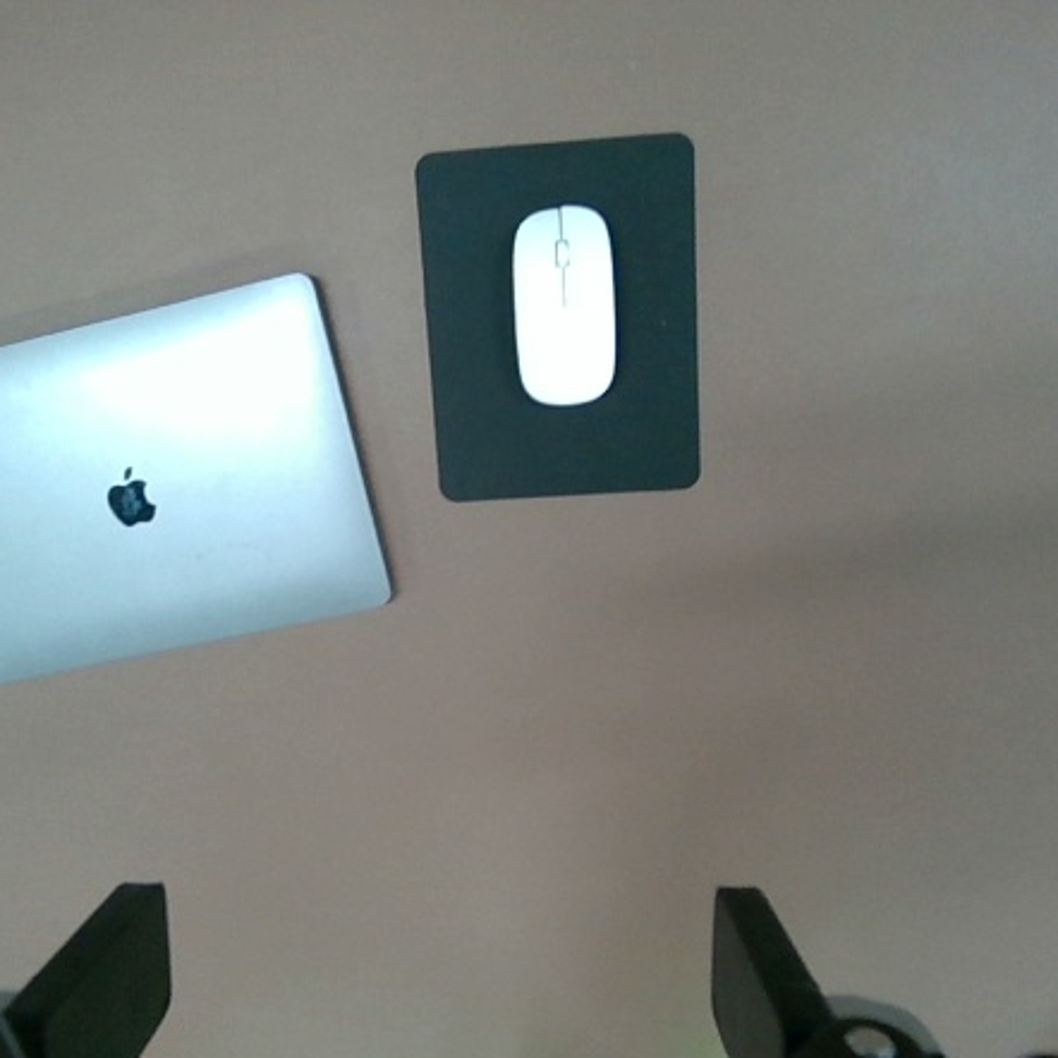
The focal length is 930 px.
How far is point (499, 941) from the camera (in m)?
0.669
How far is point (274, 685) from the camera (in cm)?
63.1
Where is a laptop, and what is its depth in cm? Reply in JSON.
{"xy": [137, 484], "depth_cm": 59.3}
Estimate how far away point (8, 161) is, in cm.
55.9
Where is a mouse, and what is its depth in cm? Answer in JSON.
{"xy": [563, 250], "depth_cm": 54.0}
